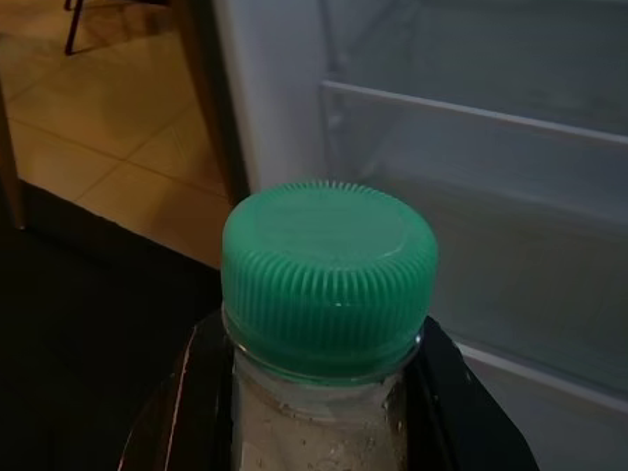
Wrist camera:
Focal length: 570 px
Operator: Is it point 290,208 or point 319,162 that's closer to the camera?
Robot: point 290,208
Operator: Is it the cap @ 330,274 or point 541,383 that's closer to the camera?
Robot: the cap @ 330,274
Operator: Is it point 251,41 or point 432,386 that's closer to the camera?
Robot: point 432,386
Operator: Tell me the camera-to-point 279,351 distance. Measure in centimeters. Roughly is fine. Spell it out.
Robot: eight centimetres
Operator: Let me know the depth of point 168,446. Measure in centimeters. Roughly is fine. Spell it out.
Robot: seven centimetres
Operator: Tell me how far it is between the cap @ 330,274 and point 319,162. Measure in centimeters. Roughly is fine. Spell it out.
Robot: fifty-five centimetres
